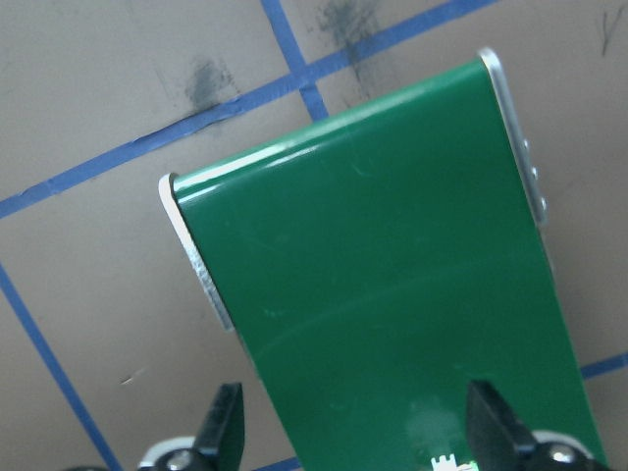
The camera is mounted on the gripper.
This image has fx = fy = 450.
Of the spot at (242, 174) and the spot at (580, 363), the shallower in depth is the spot at (242, 174).
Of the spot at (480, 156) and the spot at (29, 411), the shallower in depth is the spot at (480, 156).
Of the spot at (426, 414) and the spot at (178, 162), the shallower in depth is the spot at (426, 414).
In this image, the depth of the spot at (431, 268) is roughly 0.214 metres.
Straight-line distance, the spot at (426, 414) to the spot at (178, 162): 0.202 metres.
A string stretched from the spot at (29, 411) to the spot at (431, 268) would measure 0.310 metres.
